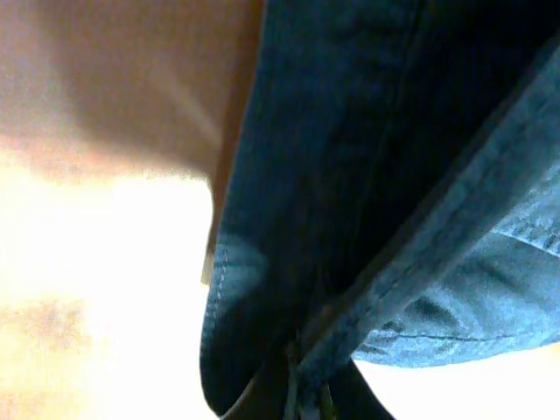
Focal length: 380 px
What's the depth to pixel (197,233)? Answer: 119 millimetres
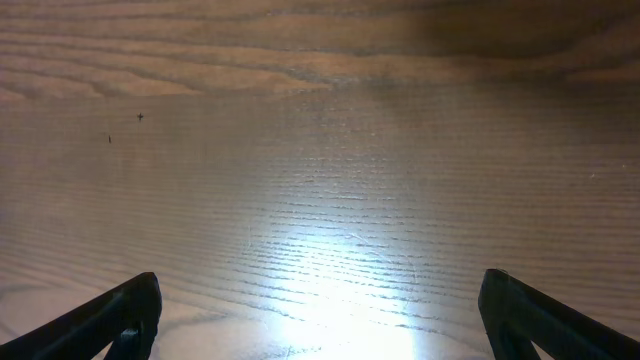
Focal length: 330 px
What's the depth to pixel (183,23)? Answer: 244 millimetres
